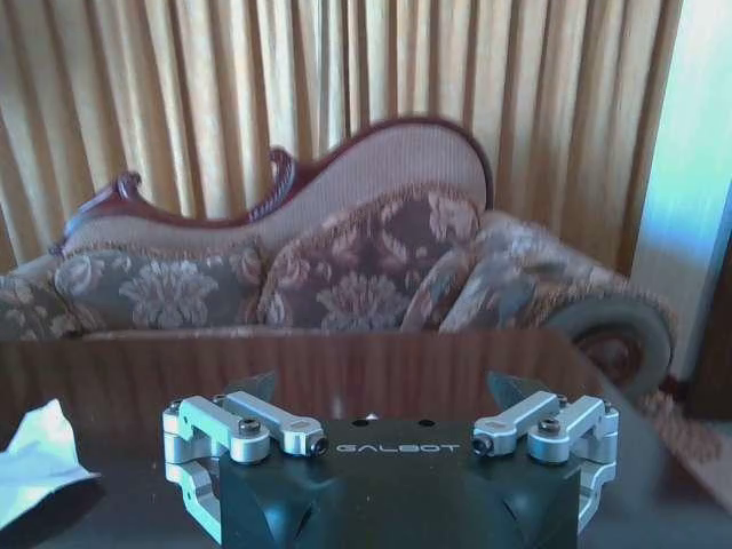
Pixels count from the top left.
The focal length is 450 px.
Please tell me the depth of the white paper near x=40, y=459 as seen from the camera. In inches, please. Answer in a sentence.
The camera is separated from the white paper near x=40, y=459 by 13.5 inches.

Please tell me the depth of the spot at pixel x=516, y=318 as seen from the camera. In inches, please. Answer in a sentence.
The camera is separated from the spot at pixel x=516, y=318 by 37.1 inches.

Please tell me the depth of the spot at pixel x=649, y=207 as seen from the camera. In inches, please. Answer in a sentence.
The camera is separated from the spot at pixel x=649, y=207 by 74.7 inches.

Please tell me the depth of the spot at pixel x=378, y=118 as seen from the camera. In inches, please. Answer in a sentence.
The camera is separated from the spot at pixel x=378, y=118 by 85.7 inches.

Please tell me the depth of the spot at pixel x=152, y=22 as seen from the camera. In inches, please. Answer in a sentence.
The camera is separated from the spot at pixel x=152, y=22 by 77.3 inches.

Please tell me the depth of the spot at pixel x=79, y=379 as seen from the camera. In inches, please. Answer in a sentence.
The camera is separated from the spot at pixel x=79, y=379 by 19.7 inches.

